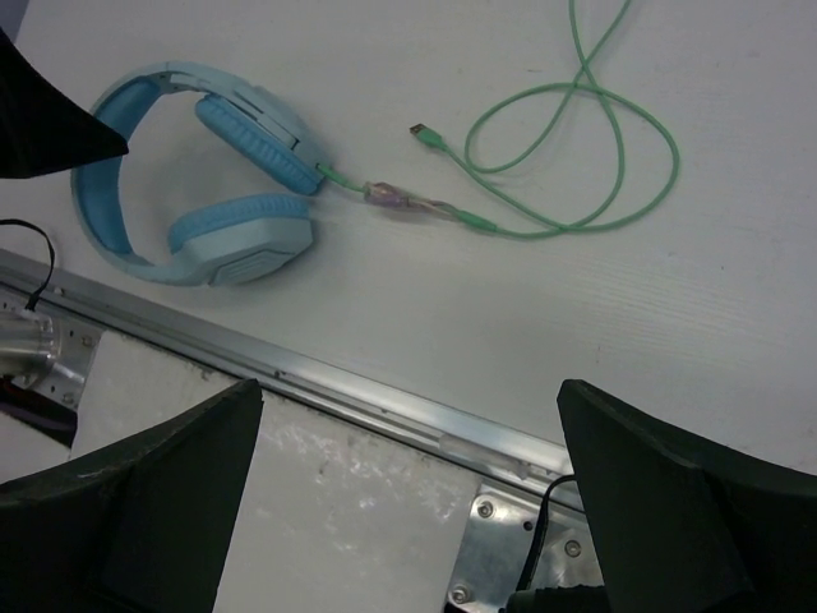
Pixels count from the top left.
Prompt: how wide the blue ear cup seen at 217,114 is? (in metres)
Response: Looks like 0.024 m.

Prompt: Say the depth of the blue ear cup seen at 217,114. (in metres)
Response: 0.386 m.

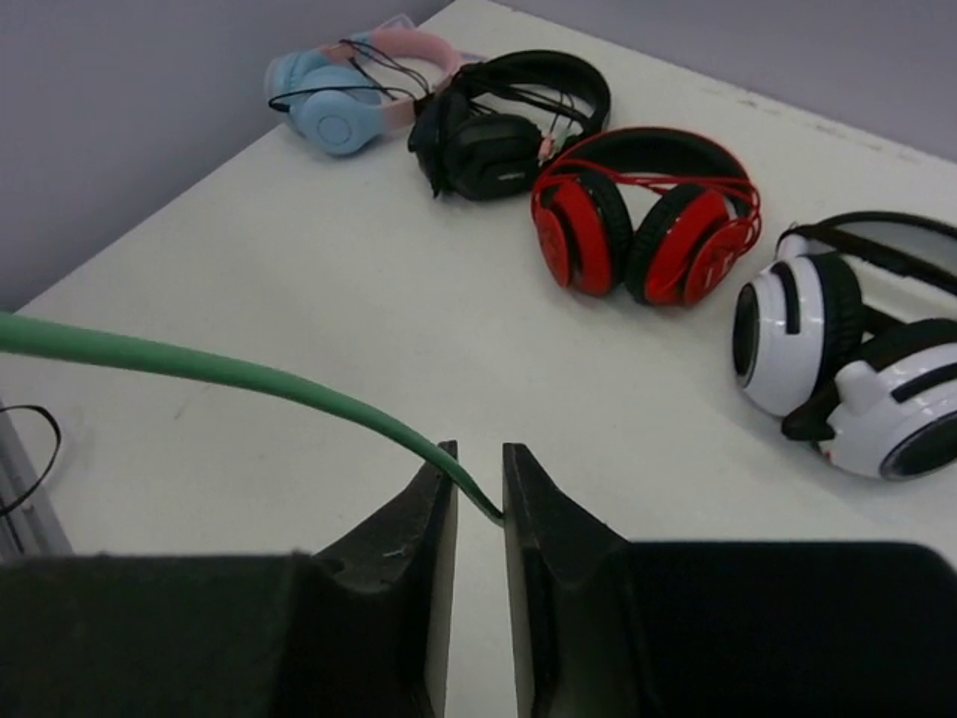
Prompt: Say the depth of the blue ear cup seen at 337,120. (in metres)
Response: 0.572 m.

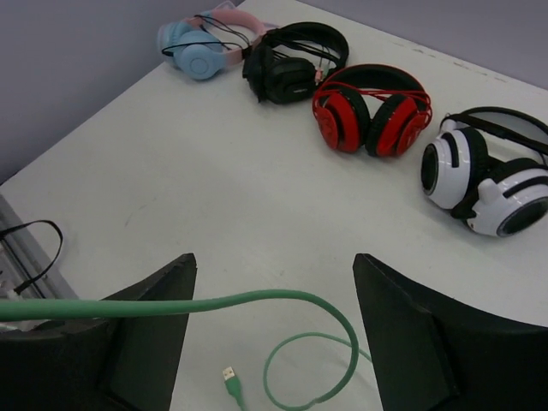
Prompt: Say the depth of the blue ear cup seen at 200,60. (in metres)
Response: 0.600 m.

